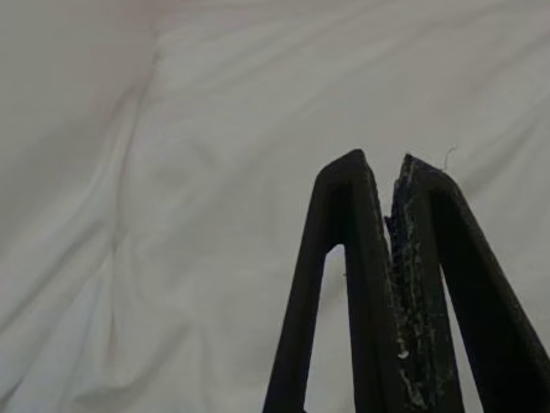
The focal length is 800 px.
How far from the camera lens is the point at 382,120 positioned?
0.412 meters

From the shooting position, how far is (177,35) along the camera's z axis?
0.493 meters

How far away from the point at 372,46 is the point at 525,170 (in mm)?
128

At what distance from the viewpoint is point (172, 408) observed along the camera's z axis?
337mm

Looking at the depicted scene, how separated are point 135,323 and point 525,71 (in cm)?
24.7

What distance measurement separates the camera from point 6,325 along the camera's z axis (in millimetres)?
346

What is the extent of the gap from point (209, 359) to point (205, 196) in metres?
0.084

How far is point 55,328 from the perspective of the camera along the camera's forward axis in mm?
353

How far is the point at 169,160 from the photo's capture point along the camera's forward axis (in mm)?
407

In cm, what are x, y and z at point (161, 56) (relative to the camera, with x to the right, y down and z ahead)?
(-6.7, -8.8, 47.5)

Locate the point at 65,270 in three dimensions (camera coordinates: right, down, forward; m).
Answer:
(-0.094, 0.029, 0.365)

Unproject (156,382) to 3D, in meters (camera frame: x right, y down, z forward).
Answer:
(-0.051, 0.075, 0.343)

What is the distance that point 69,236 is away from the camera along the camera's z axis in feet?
1.211

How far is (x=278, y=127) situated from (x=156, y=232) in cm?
8.3

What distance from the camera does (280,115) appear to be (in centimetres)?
41.9

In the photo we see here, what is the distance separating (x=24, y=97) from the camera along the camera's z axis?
14.79 inches

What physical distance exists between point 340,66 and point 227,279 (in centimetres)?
15.0
